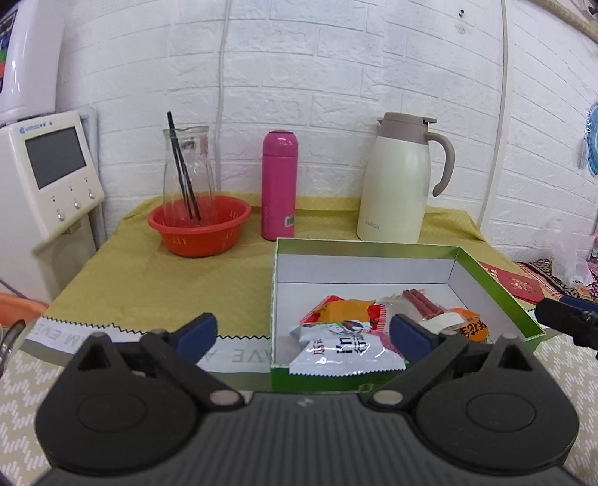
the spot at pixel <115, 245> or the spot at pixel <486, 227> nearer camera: the spot at pixel <115, 245>
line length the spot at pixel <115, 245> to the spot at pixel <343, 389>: 48.5 cm
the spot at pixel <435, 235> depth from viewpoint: 60.8 cm
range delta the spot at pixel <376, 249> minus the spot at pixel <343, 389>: 18.9 cm
